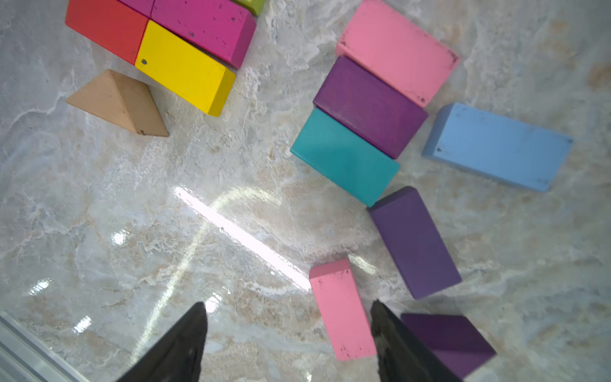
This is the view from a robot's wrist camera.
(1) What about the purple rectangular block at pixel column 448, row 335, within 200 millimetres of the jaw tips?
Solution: yes
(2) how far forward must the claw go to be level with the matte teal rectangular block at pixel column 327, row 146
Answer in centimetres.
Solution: Roughly 6.7 centimetres.
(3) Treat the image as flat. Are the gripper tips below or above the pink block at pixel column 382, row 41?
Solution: The gripper tips appear below the pink block at pixel column 382, row 41 in the image.
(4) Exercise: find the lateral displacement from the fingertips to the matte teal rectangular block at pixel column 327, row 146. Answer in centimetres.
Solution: 2.1 centimetres to the right.
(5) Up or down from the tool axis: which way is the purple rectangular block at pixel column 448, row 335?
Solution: Move the gripper down.
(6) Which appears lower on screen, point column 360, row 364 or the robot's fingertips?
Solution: In the picture, point column 360, row 364 appears lower than the robot's fingertips.
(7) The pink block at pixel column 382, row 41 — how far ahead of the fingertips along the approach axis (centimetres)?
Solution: Estimated 7.9 centimetres.
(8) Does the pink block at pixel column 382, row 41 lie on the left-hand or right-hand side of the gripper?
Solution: From what I can see, right.
